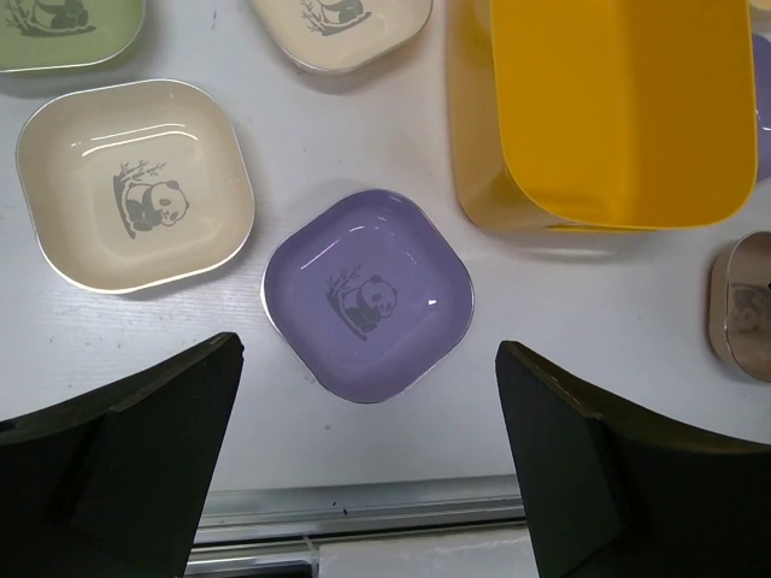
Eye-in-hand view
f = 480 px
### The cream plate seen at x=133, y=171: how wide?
5.7 in

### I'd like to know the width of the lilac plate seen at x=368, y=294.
5.7 in

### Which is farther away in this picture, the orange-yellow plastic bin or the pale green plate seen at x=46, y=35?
the orange-yellow plastic bin

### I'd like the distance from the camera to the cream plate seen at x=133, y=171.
14.0 in

